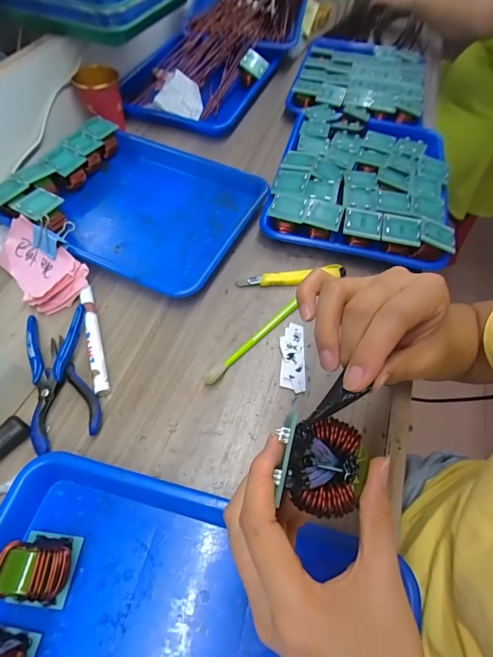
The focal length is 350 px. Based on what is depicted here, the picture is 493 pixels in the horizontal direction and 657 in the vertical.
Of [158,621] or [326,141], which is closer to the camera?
[158,621]

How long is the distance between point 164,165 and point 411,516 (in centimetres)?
59.5

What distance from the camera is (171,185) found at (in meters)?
0.546

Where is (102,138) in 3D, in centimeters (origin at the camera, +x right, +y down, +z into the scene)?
(-22.3, -29.4, 53.7)

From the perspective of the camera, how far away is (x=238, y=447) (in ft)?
1.106

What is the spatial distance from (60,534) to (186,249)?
340mm

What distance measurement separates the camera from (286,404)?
36.2cm

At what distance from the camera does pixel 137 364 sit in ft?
1.249

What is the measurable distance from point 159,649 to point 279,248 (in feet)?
1.399

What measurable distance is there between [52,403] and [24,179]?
1.021ft

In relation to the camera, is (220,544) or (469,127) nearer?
(220,544)

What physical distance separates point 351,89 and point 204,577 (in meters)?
0.764

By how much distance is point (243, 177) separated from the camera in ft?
1.730

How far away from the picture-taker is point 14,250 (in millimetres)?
436

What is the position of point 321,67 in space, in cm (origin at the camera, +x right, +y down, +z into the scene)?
(14.6, -50.7, 67.6)

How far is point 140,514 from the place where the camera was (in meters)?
0.301

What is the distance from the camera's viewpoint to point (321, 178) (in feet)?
1.591

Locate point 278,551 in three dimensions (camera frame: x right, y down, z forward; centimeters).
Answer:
(1.3, 9.3, 14.5)

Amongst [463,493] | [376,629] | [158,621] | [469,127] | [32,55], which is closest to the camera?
[376,629]

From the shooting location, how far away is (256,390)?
0.369 meters

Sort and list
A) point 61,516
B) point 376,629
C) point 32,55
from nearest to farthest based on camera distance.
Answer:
point 376,629 < point 61,516 < point 32,55

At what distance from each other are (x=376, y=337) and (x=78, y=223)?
18.29 inches
